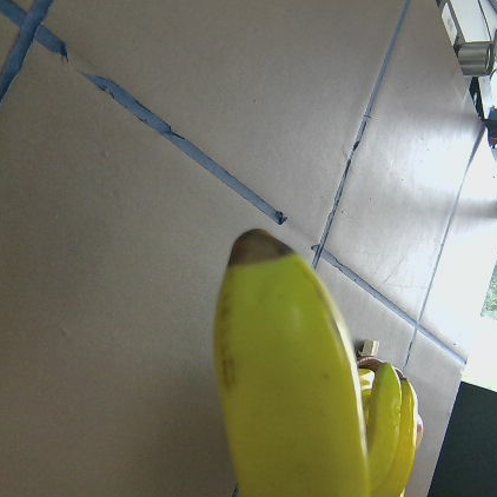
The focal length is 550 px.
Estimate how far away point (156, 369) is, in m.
0.455
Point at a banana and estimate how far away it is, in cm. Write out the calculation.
Position in the image: (284, 353)
Edges: (219, 394), (357, 377)
Apparent size = sqrt((357 - 219)^2 + (394 - 377)^2) = 139 px
Actual size ≈ 3.4 cm
Distance from the camera = focal length * actual size / apparent size = 550 * 3.4 / 139 = 13.5 cm
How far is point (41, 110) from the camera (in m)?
0.332
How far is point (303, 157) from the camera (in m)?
0.568
